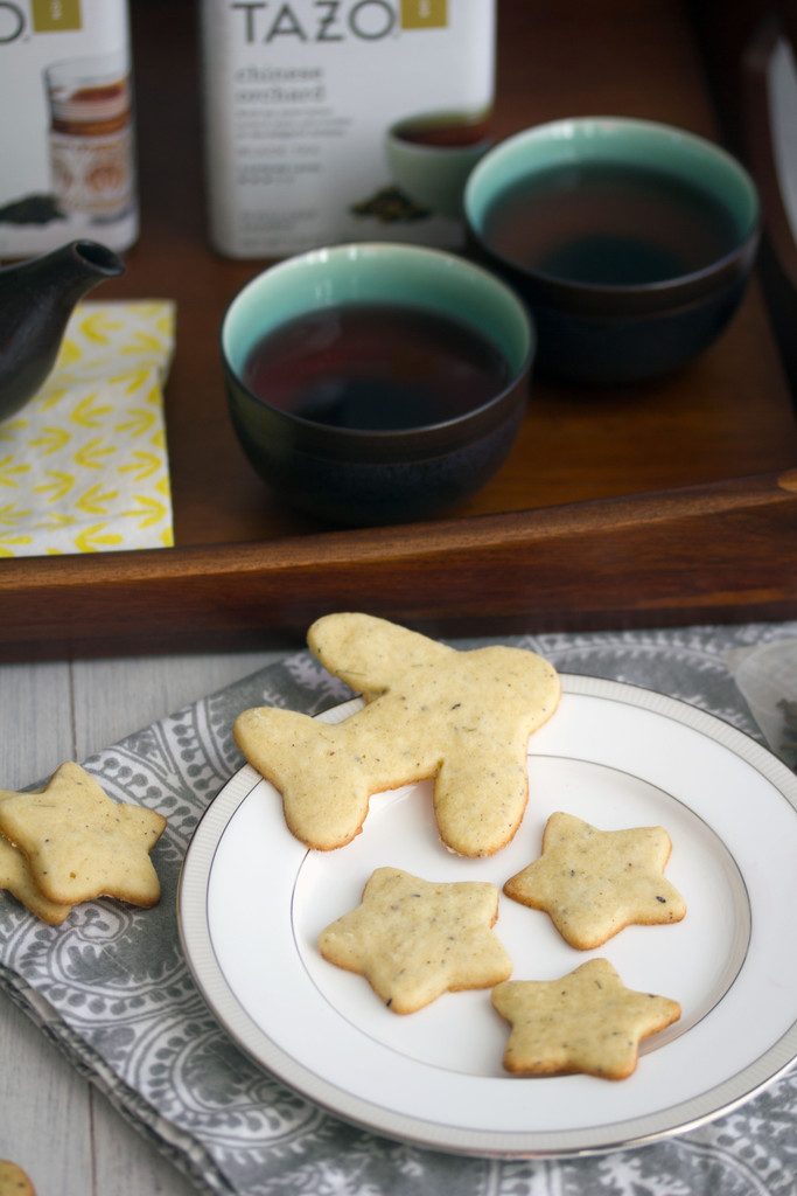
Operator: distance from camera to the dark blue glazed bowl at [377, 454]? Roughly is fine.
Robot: 82 cm from the camera.
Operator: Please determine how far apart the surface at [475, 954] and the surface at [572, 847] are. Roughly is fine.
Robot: 5 cm
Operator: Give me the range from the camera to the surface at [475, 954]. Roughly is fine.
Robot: Somewhere near 73 cm.
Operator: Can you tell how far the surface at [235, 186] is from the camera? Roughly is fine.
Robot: It's 97 cm away.
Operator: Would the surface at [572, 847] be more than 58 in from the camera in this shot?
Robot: No
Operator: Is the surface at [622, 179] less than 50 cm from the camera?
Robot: No
